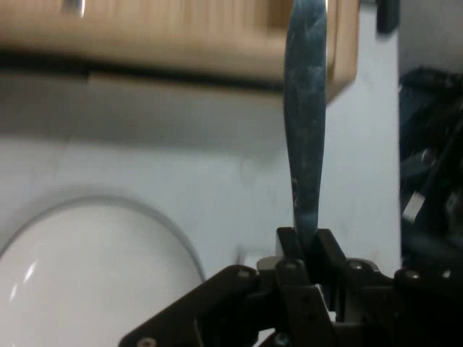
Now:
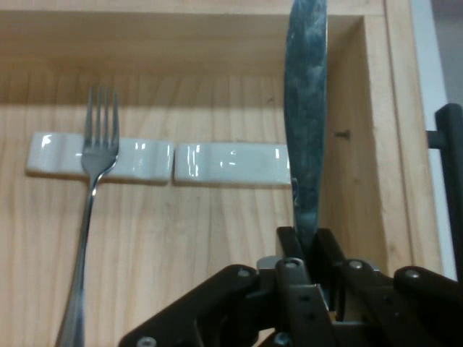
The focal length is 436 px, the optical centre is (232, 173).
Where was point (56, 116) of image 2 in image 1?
out of view
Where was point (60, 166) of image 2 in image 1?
out of view
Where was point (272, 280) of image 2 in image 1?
on the gripper
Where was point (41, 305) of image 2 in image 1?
out of view
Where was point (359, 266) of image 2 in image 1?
on the gripper
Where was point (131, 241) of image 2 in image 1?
out of view
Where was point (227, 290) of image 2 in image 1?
on the gripper
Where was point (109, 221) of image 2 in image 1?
out of view
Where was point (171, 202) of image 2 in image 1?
out of view
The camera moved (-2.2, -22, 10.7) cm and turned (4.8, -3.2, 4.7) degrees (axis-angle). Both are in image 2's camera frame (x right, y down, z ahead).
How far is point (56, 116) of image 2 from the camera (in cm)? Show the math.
In image 1: out of view, so can't triangulate
Depth by eye ~ 36.2 cm
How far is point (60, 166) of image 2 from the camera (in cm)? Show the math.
In image 1: out of view, so can't triangulate
Depth by eye ~ 34.5 cm
